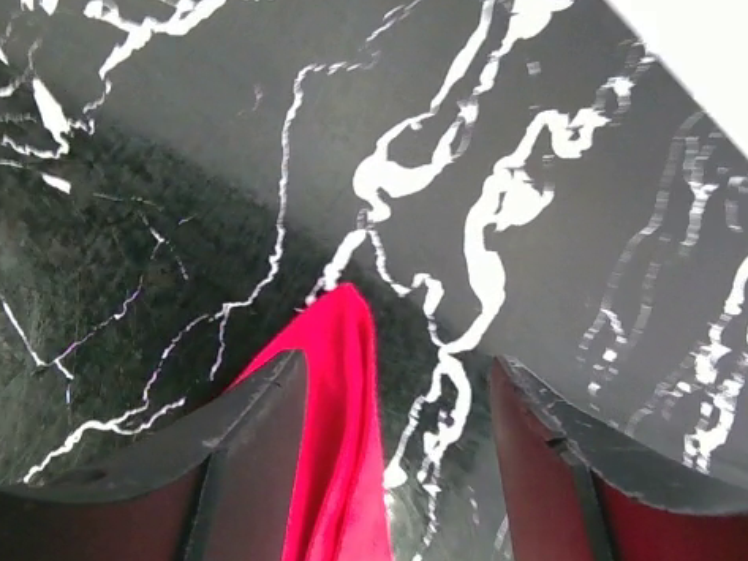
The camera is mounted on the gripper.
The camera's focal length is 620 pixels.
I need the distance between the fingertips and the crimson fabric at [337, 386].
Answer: about 0.03 m
